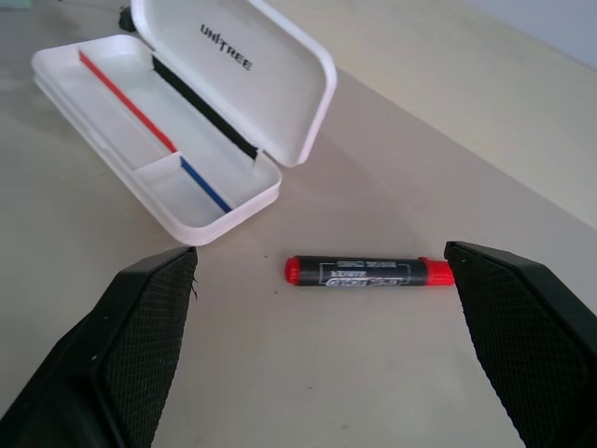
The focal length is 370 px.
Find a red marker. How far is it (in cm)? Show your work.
Location: (368, 272)
Endpoints: (369, 257), (369, 285)
Span in pixels = 285 − 257 = 28 px
Physical span ≈ 1.9 cm
Distance = focal length × physical span ÷ span in pixels = 370 × 1.9 ÷ 28 = 25.1 cm
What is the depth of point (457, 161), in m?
0.350
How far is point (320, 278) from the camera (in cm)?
23.6
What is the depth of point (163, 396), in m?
0.076
